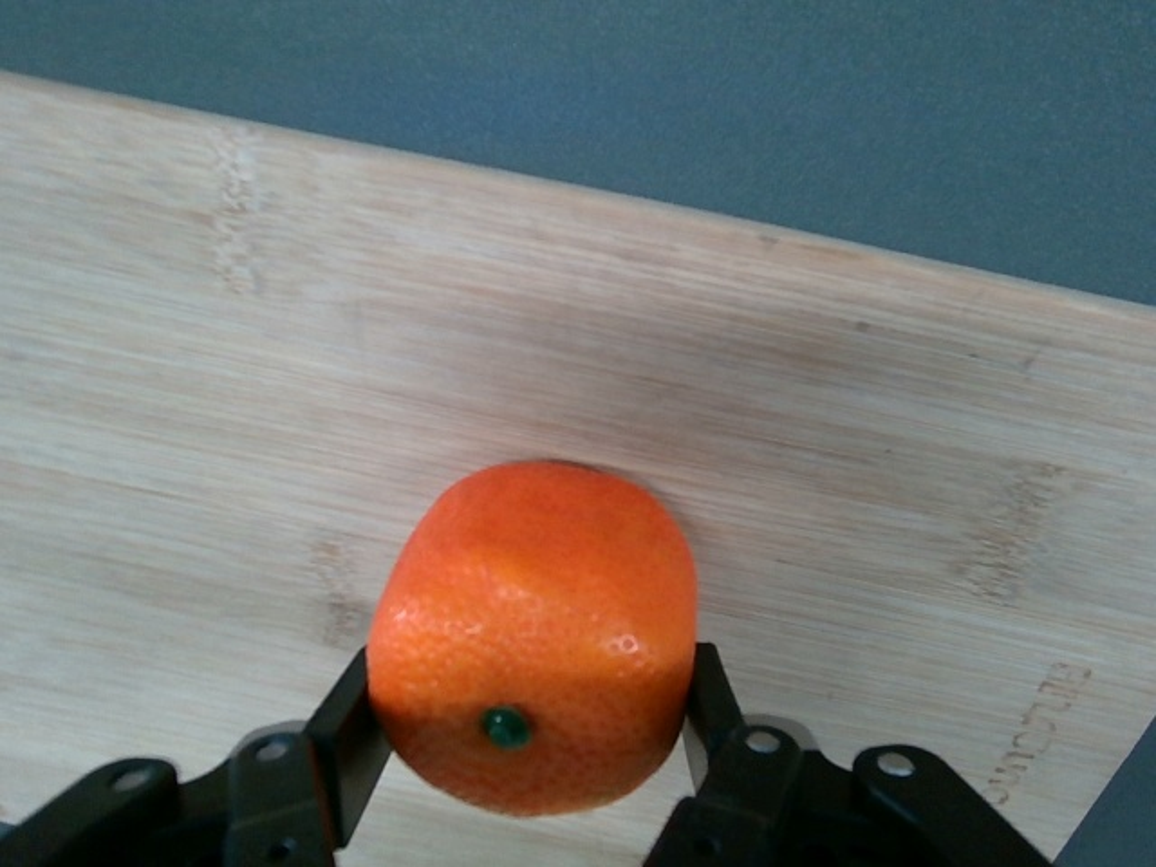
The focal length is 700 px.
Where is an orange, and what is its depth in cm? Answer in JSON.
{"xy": [531, 645], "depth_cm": 11.9}
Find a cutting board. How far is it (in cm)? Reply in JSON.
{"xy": [271, 333], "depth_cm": 15.7}
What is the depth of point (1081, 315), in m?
0.141
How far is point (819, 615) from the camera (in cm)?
17.3
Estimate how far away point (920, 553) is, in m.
0.163
